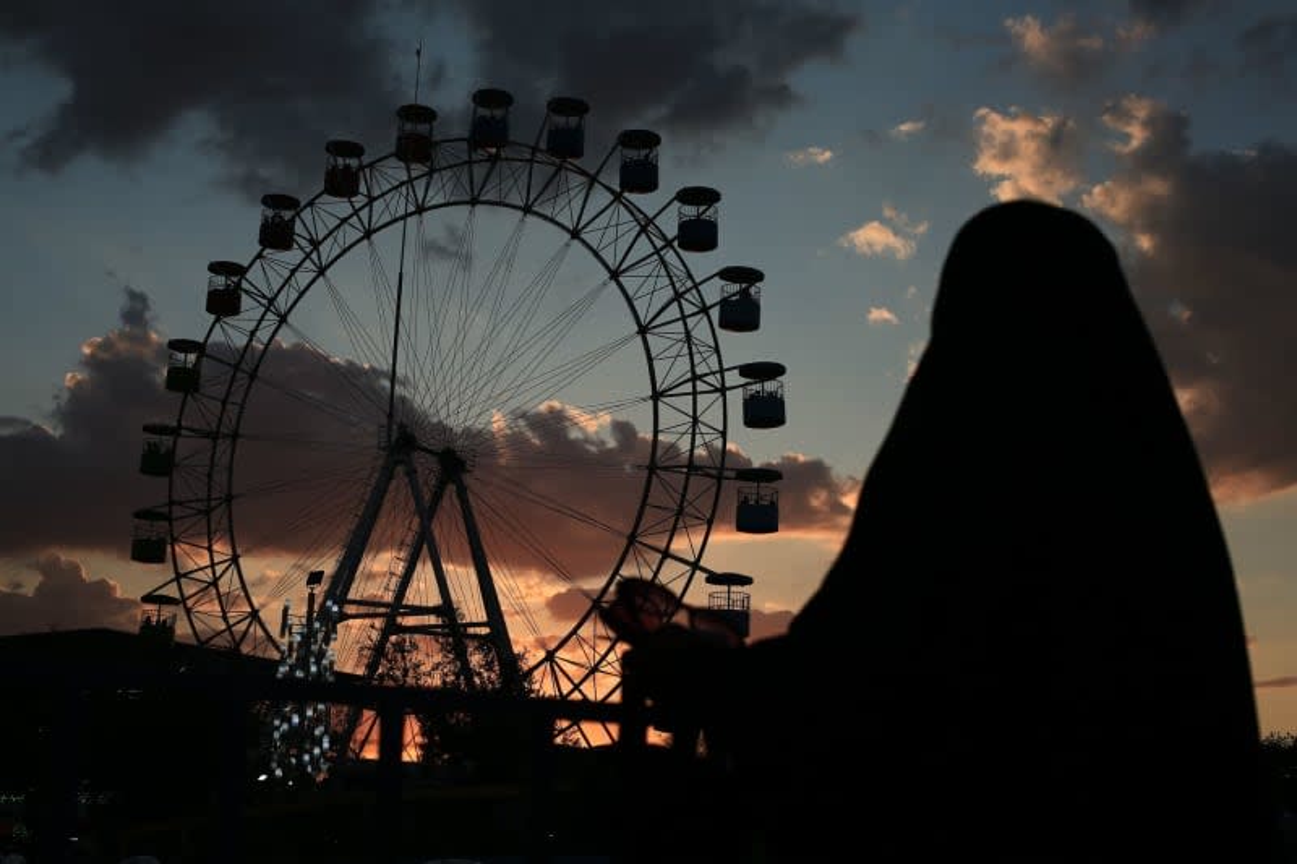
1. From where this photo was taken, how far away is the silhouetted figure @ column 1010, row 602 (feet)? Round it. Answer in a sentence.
It's about 8 ft away.
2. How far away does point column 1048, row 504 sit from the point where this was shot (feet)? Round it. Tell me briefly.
About 8 ft from the camera.
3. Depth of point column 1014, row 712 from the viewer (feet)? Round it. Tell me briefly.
About 8 ft.
